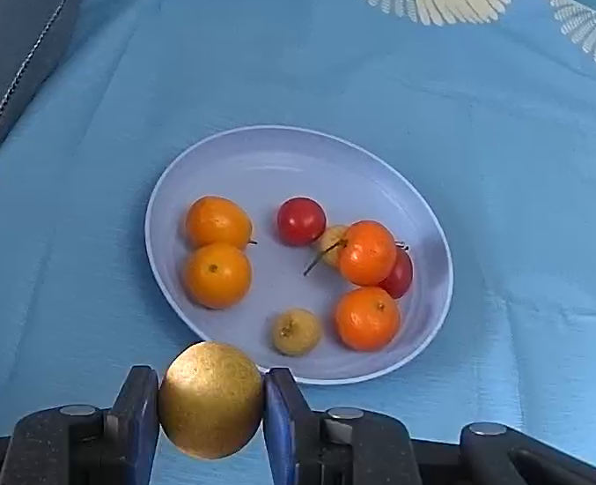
Which of point (x=416, y=163) and point (x=279, y=411) is at the greater distance from the camera?
point (x=416, y=163)
I'd like the distance from the camera to point (x=211, y=212). Use cm. Just the number.
38.0
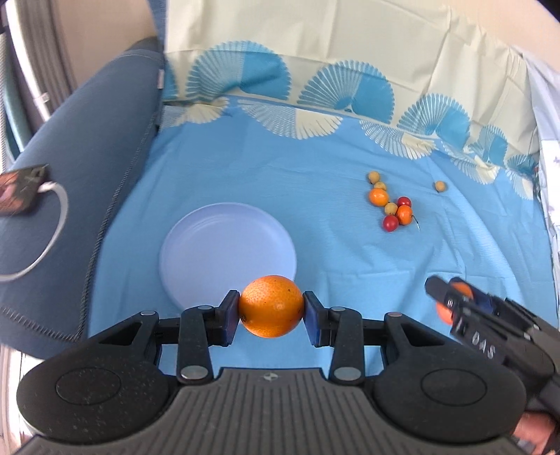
Which of point (x=52, y=202) and point (x=310, y=72) is at the greater distance from the camera?
point (x=310, y=72)
I'd like the distance from the camera to point (x=364, y=23). Use cm. Just the number.
43.5
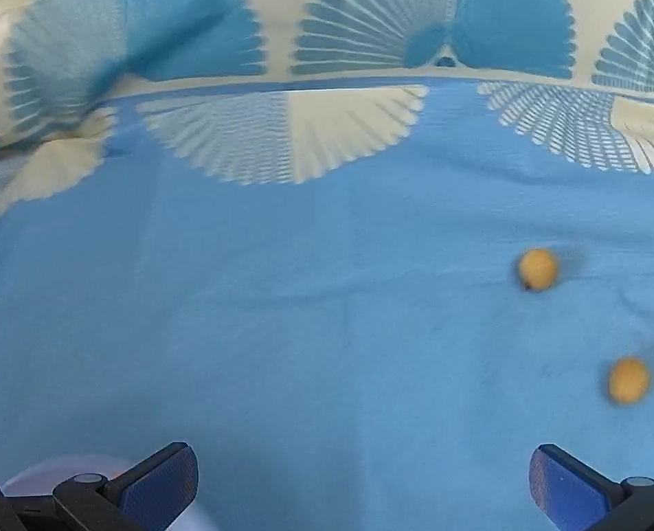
Which of point (x=329, y=290) and point (x=231, y=459) is at the greater distance from the camera?
point (x=329, y=290)
I'd like the distance from the camera to point (x=251, y=505). Use cm. Just the number.
24.6
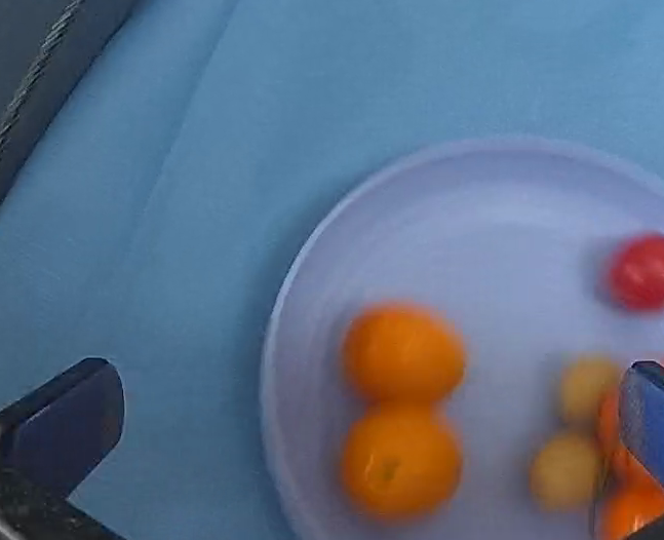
Which of point (x=404, y=111) and point (x=18, y=226) is at the greater distance from the camera?
point (x=404, y=111)
I'd like the distance from the camera to point (x=473, y=280). Use cm. Just the number.
27.3
